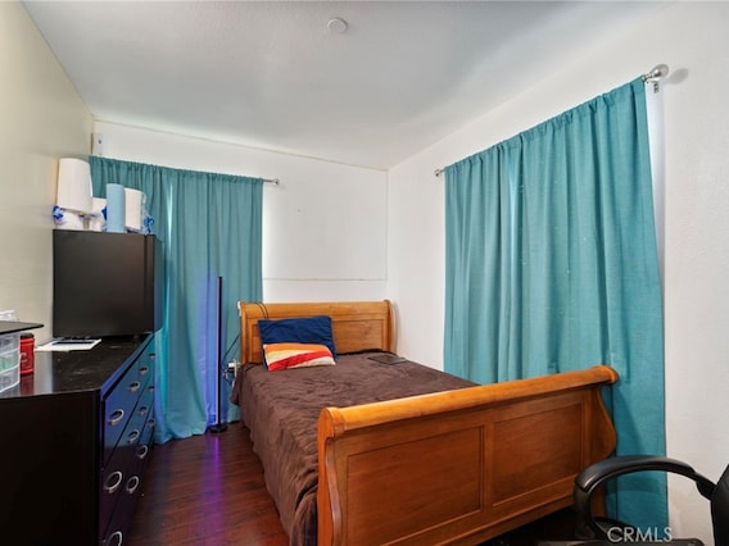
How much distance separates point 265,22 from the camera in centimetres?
167

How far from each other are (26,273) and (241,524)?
1.69 m

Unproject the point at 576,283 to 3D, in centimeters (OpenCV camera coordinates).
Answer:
(115, 6, 189)

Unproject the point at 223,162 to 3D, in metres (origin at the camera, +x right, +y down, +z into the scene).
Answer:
(-1.29, -1.02, 3.15)

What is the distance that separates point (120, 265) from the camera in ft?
6.84

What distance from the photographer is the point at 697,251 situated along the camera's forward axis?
149 cm

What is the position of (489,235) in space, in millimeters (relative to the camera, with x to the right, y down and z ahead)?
(876, -266, 2436)

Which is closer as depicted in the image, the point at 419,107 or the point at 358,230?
the point at 419,107

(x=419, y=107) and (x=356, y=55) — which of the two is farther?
(x=419, y=107)

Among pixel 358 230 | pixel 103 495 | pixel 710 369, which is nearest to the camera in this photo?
pixel 103 495

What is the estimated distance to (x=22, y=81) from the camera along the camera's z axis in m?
1.59

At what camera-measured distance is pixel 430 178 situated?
10.6 ft

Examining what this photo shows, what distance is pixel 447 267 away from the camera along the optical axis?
2.90 meters

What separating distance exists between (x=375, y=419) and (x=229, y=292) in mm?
2287

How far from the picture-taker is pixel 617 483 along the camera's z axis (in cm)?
167

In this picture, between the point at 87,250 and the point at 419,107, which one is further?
the point at 419,107

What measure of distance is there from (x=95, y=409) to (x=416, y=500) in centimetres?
114

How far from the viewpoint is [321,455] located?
1151mm

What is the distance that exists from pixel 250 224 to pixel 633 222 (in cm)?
277

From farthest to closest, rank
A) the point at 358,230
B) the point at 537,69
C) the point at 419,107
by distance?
the point at 358,230, the point at 419,107, the point at 537,69

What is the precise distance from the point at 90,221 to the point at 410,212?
260 cm

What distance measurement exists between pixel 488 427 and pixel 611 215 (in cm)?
120

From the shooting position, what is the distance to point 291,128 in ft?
9.34
